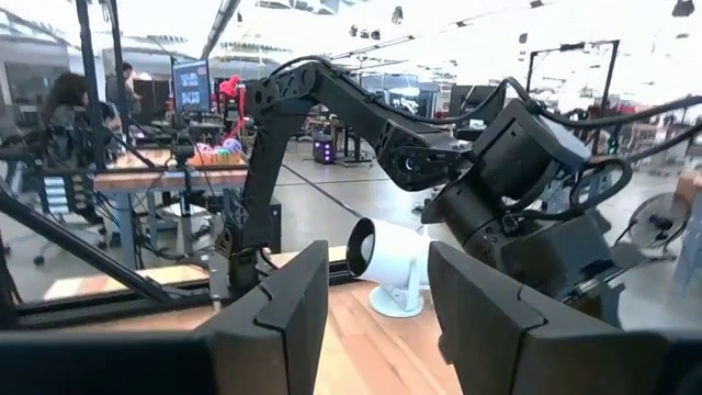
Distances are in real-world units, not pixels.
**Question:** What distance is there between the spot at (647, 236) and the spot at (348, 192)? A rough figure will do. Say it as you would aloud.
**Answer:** Three hundred three centimetres

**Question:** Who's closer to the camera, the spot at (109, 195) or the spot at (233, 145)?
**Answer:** The spot at (109, 195)

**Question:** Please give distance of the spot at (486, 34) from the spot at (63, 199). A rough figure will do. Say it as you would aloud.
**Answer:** Five hundred sixteen centimetres

